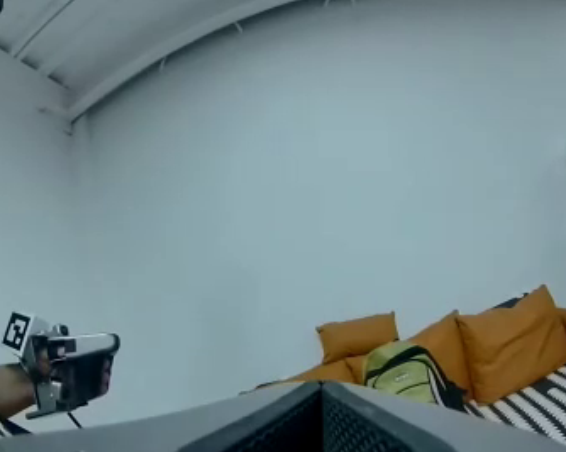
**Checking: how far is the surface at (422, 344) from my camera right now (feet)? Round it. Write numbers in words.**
Three feet.

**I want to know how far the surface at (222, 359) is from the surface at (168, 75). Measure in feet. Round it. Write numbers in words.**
Six feet.

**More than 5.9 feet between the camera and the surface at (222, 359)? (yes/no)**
No.

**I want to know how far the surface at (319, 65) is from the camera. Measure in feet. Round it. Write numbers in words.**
Four feet.

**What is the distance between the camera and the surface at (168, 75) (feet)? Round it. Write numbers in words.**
Five feet.

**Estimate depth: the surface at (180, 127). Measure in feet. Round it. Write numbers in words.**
Five feet.

